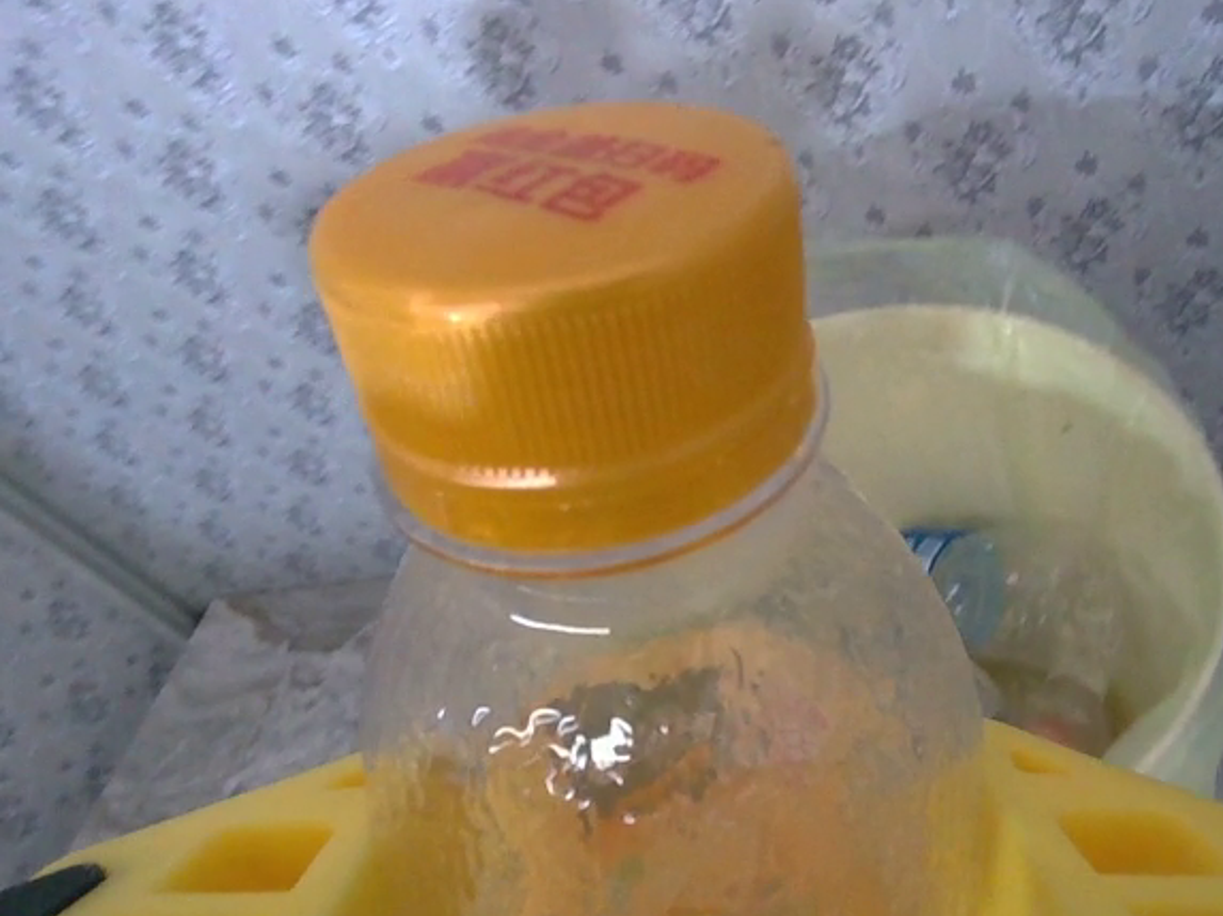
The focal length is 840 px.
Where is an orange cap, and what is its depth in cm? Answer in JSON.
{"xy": [562, 287], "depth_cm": 5.5}
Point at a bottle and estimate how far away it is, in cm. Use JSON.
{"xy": [671, 724], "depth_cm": 6.7}
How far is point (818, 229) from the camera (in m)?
0.505
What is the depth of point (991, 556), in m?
0.444
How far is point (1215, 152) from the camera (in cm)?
44.2
